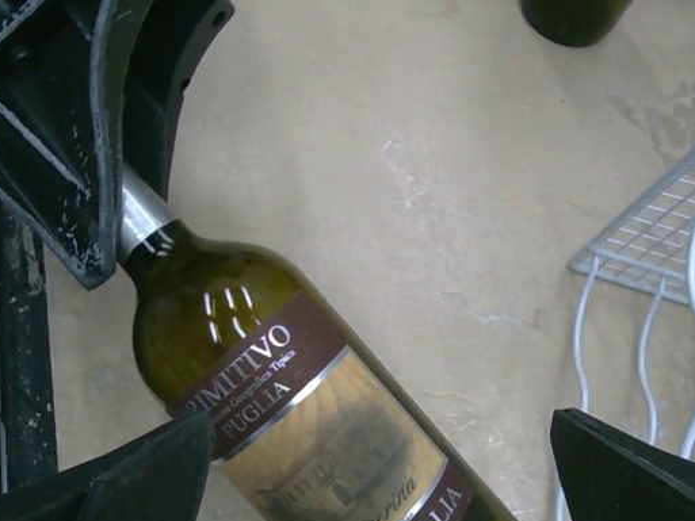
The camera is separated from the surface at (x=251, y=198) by 34.0 cm.
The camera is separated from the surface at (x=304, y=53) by 38.4 cm.
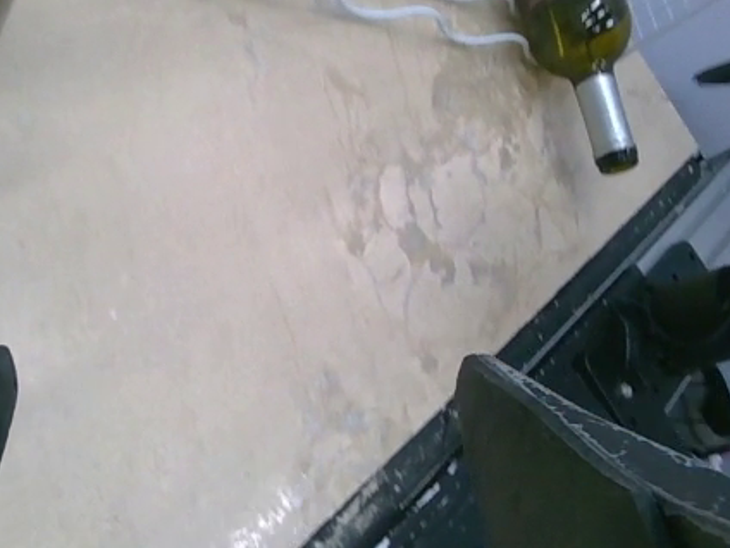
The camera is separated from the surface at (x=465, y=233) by 49.8 cm.
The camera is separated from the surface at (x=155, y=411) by 33.0 cm.
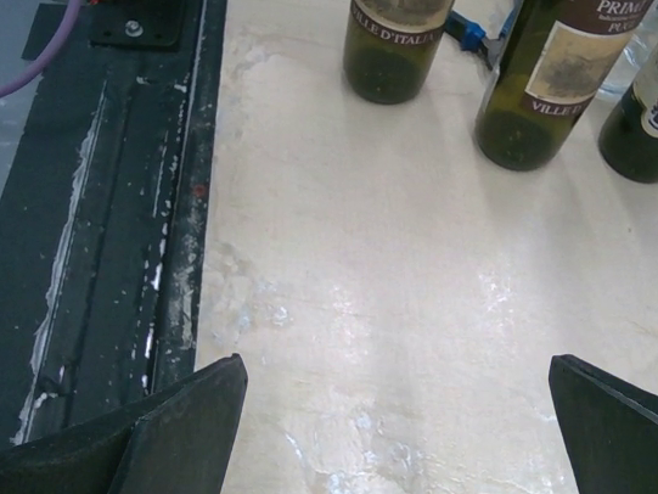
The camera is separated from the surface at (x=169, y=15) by 48.2 cm.
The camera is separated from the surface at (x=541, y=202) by 40.5 cm.
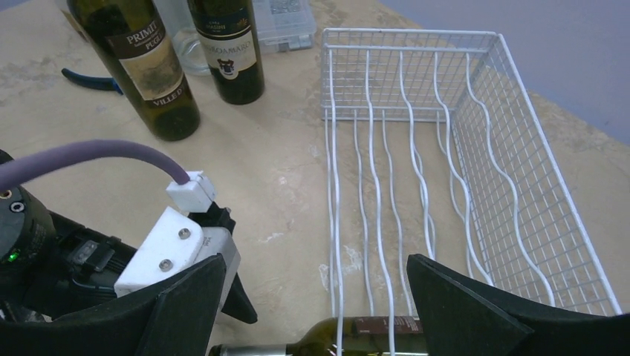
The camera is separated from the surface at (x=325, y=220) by 40.3 cm.
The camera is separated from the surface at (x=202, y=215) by 18.0 cm.
